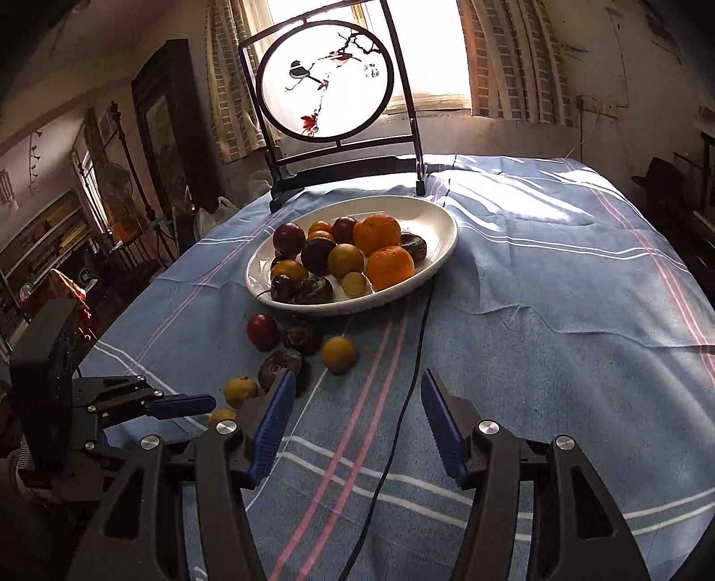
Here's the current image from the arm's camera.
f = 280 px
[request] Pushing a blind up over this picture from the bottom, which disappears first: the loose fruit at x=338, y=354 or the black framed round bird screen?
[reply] the loose fruit
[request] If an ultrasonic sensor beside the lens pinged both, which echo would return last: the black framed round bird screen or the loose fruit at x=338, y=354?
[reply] the black framed round bird screen
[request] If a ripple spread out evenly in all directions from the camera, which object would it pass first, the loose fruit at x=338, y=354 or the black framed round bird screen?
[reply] the loose fruit
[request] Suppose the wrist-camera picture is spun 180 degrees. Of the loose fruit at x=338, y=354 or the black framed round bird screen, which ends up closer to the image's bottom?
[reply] the black framed round bird screen
